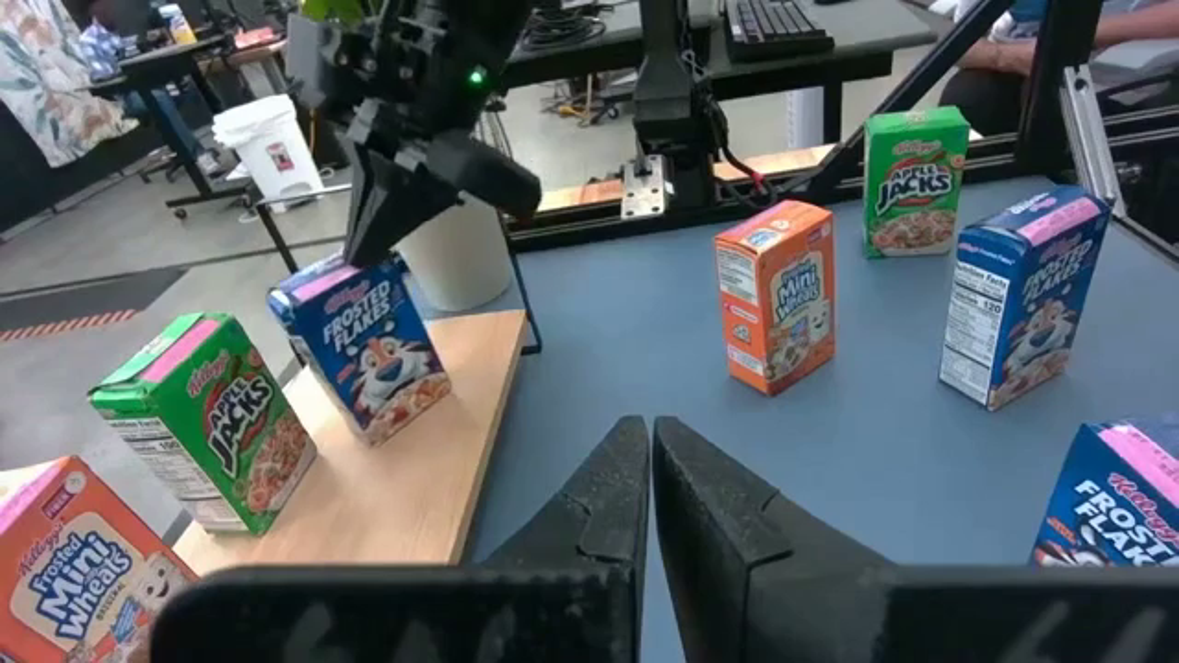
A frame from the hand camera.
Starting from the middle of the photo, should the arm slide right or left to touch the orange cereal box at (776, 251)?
Right
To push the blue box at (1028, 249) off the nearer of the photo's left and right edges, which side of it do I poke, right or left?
Left
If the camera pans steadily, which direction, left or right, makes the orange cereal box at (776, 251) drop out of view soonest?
Left
